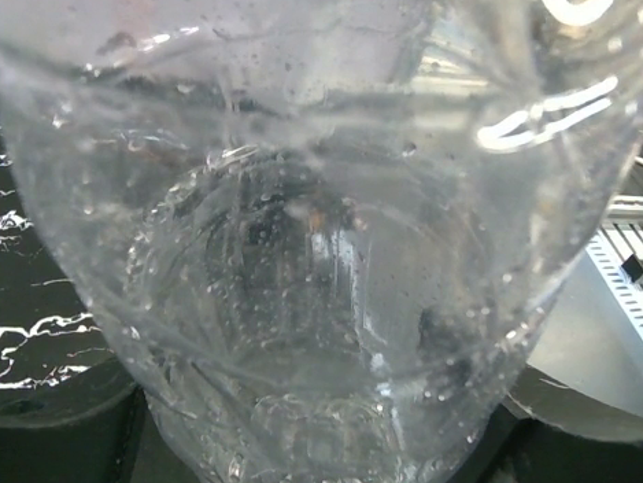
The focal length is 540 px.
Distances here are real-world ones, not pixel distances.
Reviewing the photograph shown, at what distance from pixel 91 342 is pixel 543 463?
1.545 feet

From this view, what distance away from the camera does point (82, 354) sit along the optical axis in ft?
1.520

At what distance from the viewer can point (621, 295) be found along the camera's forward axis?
661mm

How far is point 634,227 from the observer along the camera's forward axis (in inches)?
29.92

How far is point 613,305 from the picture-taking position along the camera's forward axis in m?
0.651

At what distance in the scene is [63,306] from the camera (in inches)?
19.27

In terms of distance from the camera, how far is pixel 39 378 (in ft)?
1.450

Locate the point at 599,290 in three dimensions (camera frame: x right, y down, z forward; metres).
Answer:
(0.353, 0.062, 0.664)

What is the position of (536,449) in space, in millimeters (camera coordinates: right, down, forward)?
(28, 27, 69)

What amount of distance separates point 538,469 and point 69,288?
1.673 feet

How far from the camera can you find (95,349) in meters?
0.468

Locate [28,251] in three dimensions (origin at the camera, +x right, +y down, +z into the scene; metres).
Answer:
(-0.283, 0.010, 0.520)

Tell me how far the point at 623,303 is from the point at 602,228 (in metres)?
0.134

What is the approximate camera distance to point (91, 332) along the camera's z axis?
18.85 inches

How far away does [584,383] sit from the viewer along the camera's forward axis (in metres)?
0.560
